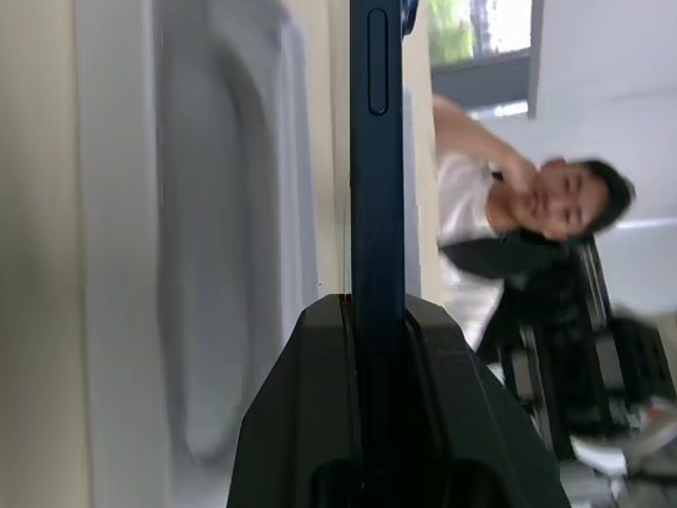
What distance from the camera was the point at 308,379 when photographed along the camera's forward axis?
2.61 inches

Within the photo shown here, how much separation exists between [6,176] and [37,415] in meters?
0.046

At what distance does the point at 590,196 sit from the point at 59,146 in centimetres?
106.3

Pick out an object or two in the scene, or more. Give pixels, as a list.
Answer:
- person (508, 203)

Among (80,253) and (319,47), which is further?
(319,47)

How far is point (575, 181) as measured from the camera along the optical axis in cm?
100.1

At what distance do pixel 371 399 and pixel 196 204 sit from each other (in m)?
0.090

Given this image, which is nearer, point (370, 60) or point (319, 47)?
point (370, 60)

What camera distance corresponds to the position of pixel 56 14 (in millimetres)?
103

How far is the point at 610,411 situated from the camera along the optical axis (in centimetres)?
19.4

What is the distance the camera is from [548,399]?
20.2 cm

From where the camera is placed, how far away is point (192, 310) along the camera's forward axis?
0.135 meters

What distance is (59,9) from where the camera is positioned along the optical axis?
103 mm

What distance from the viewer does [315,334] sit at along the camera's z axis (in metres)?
0.077

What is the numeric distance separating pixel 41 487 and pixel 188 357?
0.154ft

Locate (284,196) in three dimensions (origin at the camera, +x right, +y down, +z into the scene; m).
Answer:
(-0.022, -0.023, 0.197)

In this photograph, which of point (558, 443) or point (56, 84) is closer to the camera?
point (56, 84)

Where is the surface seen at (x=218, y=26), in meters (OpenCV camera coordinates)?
(-0.039, -0.075, 0.161)
